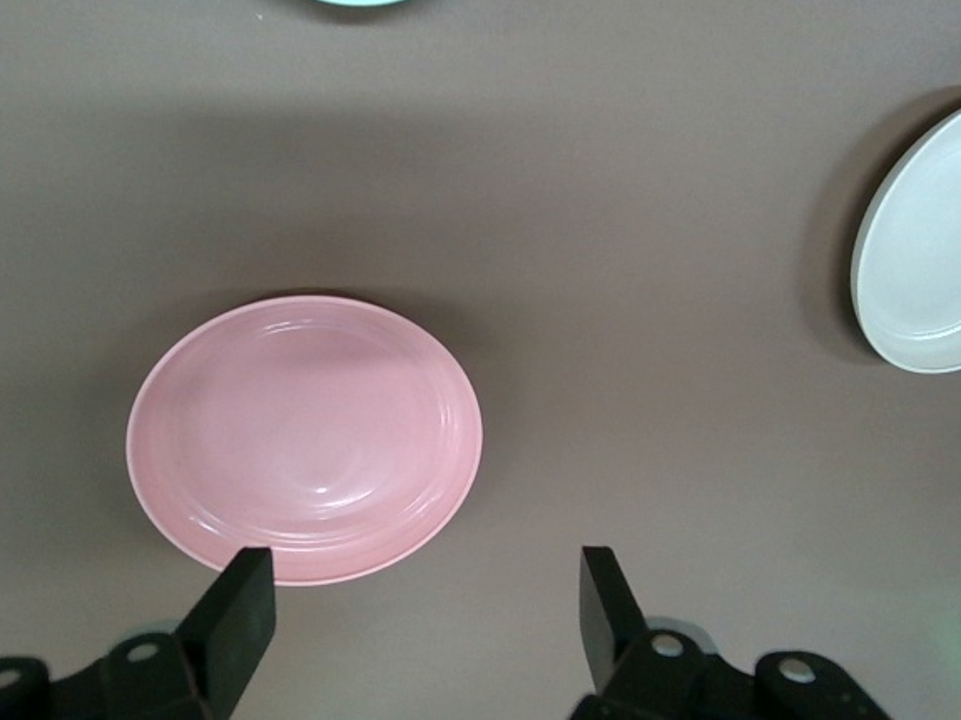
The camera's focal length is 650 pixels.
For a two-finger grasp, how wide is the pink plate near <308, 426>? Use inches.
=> The pink plate near <308, 426> measures 7.8 in across.
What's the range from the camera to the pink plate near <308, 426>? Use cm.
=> Looking through the camera, the pink plate near <308, 426> is about 39.2 cm away.
